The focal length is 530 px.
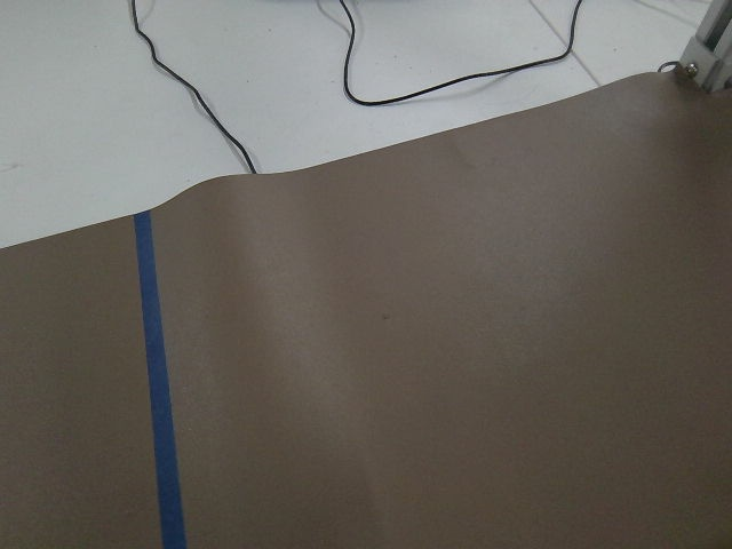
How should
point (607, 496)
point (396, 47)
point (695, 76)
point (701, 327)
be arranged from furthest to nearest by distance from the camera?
point (396, 47) → point (695, 76) → point (701, 327) → point (607, 496)

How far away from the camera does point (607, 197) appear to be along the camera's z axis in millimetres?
312

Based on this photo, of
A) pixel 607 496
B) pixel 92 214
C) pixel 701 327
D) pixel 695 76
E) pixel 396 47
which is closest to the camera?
pixel 607 496

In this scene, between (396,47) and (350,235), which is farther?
(396,47)

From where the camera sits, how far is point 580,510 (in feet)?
0.74

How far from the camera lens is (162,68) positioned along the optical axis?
56.5cm

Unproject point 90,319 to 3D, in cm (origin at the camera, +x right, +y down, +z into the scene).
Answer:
(-15.0, 2.3, 28.9)

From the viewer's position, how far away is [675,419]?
24.4cm

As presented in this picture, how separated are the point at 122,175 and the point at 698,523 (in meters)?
0.49

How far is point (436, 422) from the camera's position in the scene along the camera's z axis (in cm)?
25.0

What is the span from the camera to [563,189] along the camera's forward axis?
0.32 metres

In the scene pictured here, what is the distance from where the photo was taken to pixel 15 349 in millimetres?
283

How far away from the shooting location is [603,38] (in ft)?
1.80

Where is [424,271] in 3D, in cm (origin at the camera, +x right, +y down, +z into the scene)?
(3.2, -0.3, 29.3)

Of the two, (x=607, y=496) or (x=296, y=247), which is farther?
(x=296, y=247)

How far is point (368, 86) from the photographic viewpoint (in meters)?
0.53

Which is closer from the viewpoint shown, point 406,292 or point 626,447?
point 626,447

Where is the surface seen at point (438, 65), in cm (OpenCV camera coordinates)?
(7.3, -21.6, 54.2)

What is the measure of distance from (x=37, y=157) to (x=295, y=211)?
13.28 inches

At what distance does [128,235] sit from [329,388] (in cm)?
15.8

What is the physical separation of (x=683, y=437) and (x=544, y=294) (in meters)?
0.09

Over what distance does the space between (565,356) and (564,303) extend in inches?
1.18

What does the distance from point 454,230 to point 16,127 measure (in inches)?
18.69
